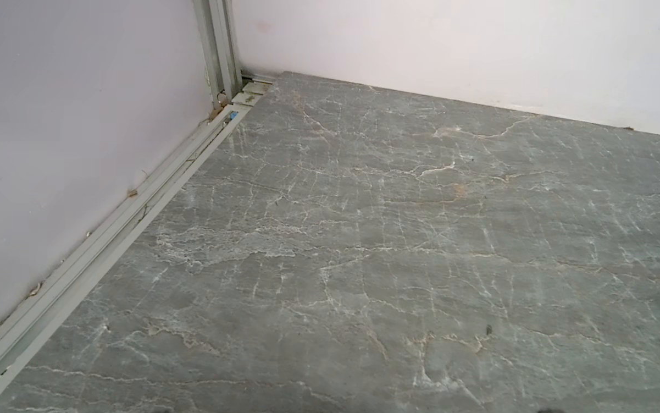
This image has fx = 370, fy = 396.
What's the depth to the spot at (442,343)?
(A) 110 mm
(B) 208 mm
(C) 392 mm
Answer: (B)
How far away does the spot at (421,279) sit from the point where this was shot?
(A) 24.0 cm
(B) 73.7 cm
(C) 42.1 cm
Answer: (A)
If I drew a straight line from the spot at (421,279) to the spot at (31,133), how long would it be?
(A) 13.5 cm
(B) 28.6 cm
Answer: (B)
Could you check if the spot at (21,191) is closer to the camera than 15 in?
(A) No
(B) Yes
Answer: (B)
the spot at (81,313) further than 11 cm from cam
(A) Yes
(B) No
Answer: (A)
